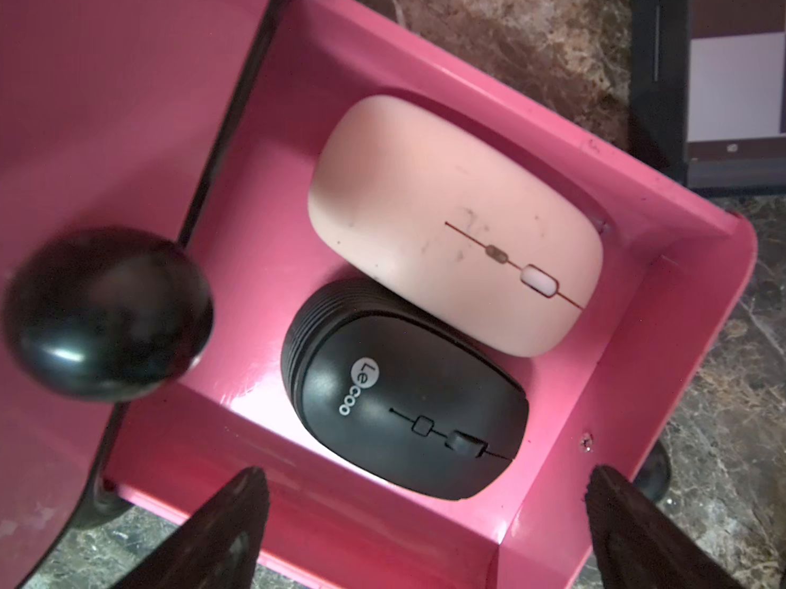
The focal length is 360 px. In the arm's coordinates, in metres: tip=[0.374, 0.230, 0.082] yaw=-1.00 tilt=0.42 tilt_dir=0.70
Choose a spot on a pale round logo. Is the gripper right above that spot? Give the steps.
Pale round logo: pixel (366, 369)
Going straight down, the gripper lands at: (431, 424)
Gap right in the picture ≈ -0.022 m
Gap up in the picture ≈ 0.019 m
Picture right, in the arm's axes = (cos(yaw), sin(yaw)) = (cos(-1.00), sin(-1.00)) = (0.540, -0.841)
Picture up, in the arm's axes = (-sin(yaw), cos(yaw)) = (0.841, 0.540)
Move = gap right × picture right + gap up × picture up = -0.022 × (0.540, -0.841) + 0.019 × (0.841, 0.540) = (0.004, 0.029) m
Goal = tip + move = (0.374, 0.230) + (0.004, 0.029) = (0.378, 0.259) m
Distance to move = √(0.004² + 0.029²) = 0.029 m
Lined up (within 0.02 m)? 0.029 ≥ 0.02, so no
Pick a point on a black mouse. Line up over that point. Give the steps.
Black mouse: pixel (398, 395)
Going straight down, the gripper lands at: (431, 424)
Gap right in the picture ≈ -0.012 m
Gap up in the picture ≈ 0.010 m
Picture right, in the arm's axes = (cos(yaw), sin(yaw)) = (cos(-1.00), sin(-1.00)) = (0.540, -0.841)
Picture up, in the arm's axes = (-sin(yaw), cos(yaw)) = (0.841, 0.540)
Move = gap right × picture right + gap up × picture up = -0.012 × (0.540, -0.841) + 0.010 × (0.841, 0.540) = (0.002, 0.015) m
Goal = tip + move = (0.374, 0.230) + (0.002, 0.015) = (0.376, 0.245) m
Distance to move = √(0.002² + 0.015²) = 0.015 m
Lined up before moving (within 0.02 m)? 0.015 < 0.02, so yes
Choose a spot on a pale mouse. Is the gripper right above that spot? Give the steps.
Pale mouse: pixel (423, 205)
Going straight down, the gripper lands at: (431, 424)
Gap right in the picture ≈ -0.003 m
Gap up in the picture ≈ 0.073 m
Picture right, in the arm's axes = (cos(yaw), sin(yaw)) = (cos(-1.00), sin(-1.00)) = (0.540, -0.841)
Picture up, in the arm's axes = (-sin(yaw), cos(yaw)) = (0.841, 0.540)
Move = gap right × picture right + gap up × picture up = -0.003 × (0.540, -0.841) + 0.073 × (0.841, 0.540) = (0.060, 0.042) m
Goal = tip + move = (0.374, 0.230) + (0.060, 0.042) = (0.434, 0.272) m
Distance to move = √(0.060² + 0.042²) = 0.073 m
Lined up (within 0.02 m)? 0.073 ≥ 0.02, so no
